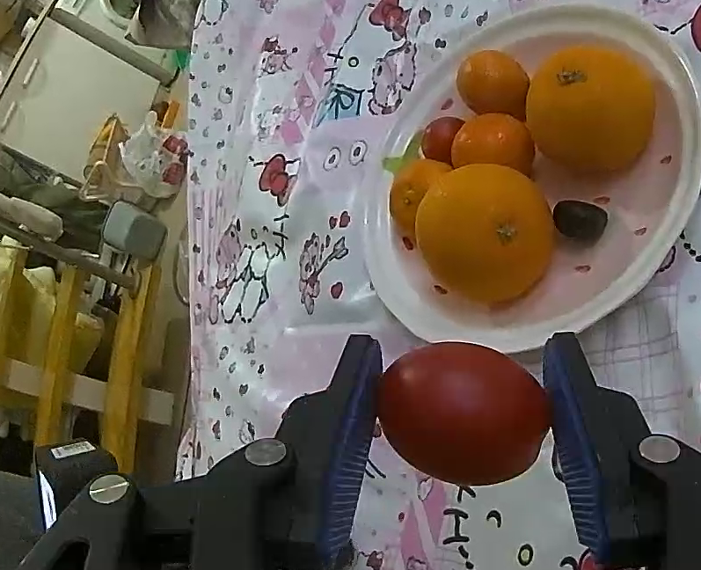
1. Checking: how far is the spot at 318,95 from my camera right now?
I'd estimate 42.7 cm.
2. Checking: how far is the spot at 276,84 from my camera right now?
I'd estimate 46.4 cm.
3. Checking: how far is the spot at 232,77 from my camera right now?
I'd estimate 53.6 cm.
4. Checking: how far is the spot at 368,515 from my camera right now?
I'd estimate 28.1 cm.
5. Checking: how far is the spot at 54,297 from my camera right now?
I'd estimate 175.5 cm.
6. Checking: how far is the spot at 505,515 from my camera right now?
I'd estimate 22.4 cm.
